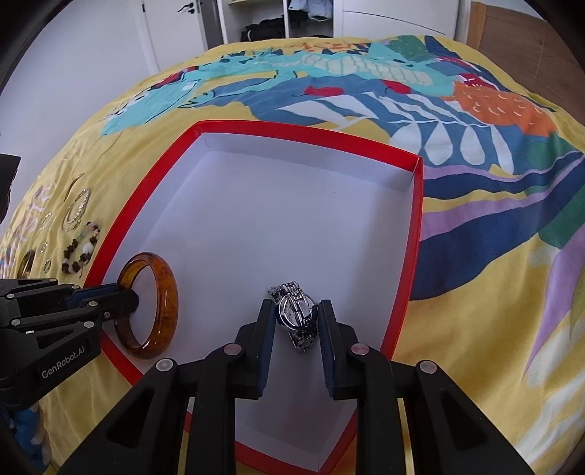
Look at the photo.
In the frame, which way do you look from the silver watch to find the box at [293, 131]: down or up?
Up.
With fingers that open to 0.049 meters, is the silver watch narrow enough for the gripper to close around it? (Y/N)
Y.
